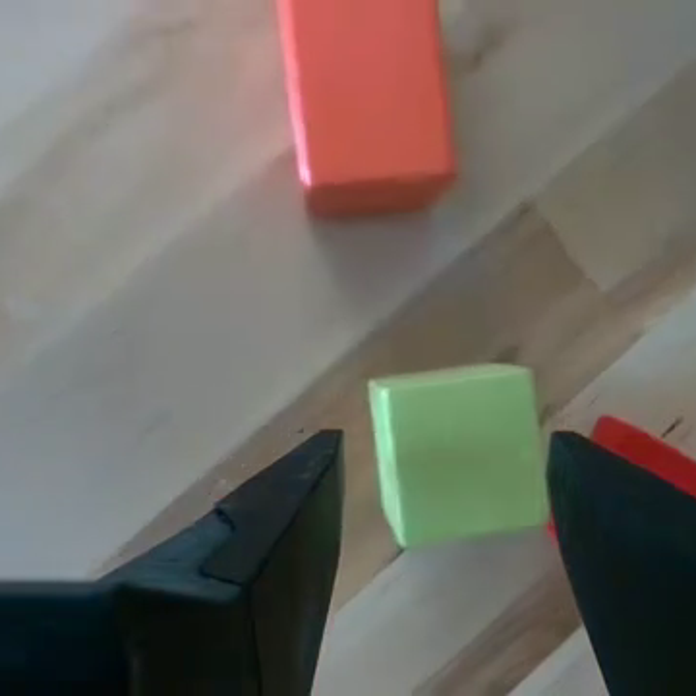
Pushed sideways the short way to the frame's border, which border does the green block at (455,449) hit, left or right?
Right.
Which way, right or left, should you tell someone standing in front of the camera and facing it to turn so the green block at (455,449) is straight ahead?
Left.
